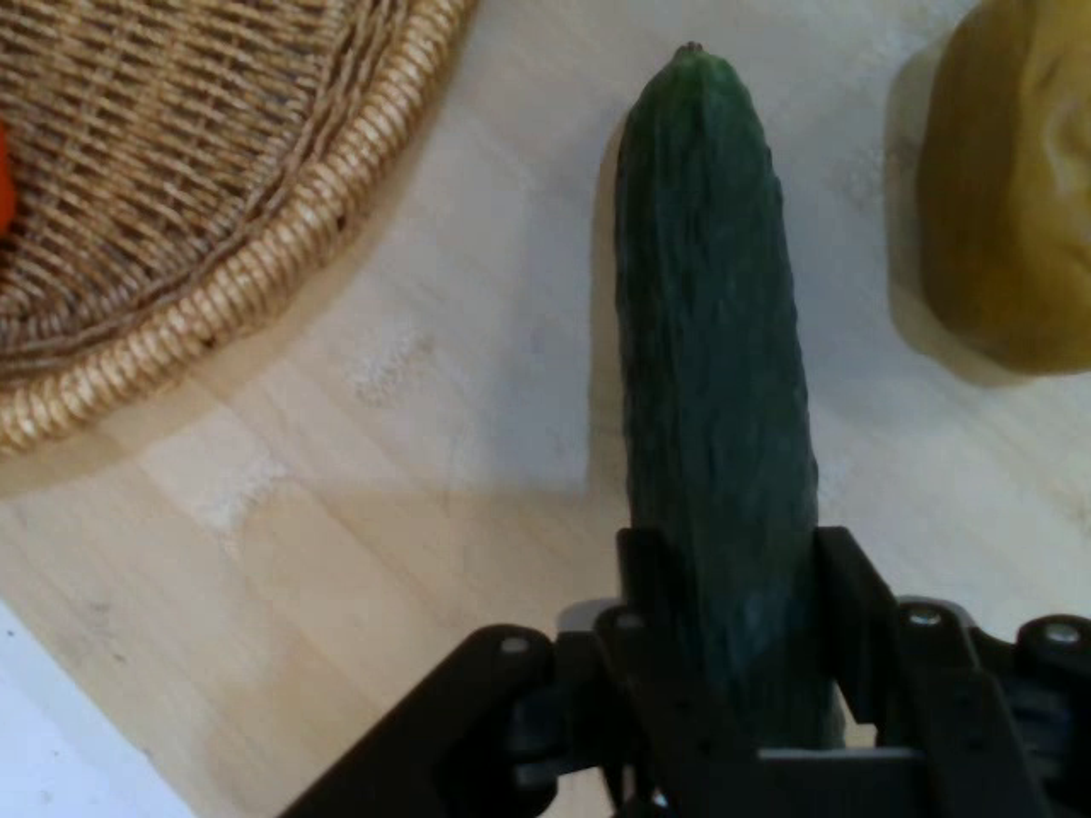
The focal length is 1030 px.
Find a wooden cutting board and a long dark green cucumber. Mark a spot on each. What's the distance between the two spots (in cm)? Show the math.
Wooden cutting board: at (394, 564), depth: about 24.1 cm
Long dark green cucumber: at (716, 392), depth: about 17.6 cm
Difference in the image plane: about 7.6 cm
Depth difference = 24.1 - 17.6 = 6.5 cm
Total distance = sqrt(difference in the image plane^2 + depth difference^2) = sqrt(7.6^2 + 6.5^2) = 10.0 cm
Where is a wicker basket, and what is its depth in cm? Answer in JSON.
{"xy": [207, 190], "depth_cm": 25.9}
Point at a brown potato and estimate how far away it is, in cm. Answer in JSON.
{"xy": [1010, 190], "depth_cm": 20.7}
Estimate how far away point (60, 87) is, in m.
0.27
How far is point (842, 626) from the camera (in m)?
0.15
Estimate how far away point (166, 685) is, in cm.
23.7
